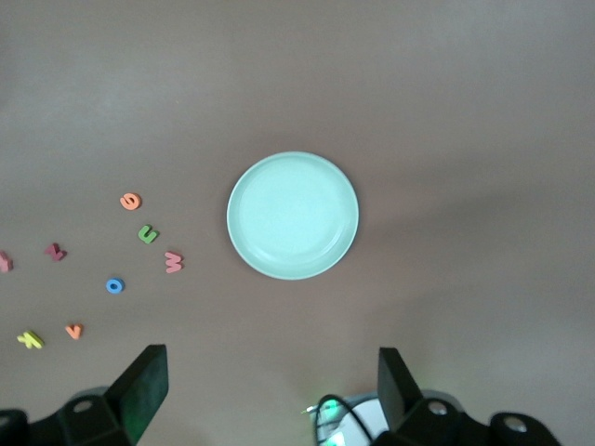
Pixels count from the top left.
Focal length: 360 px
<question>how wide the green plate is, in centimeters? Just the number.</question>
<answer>19.9</answer>
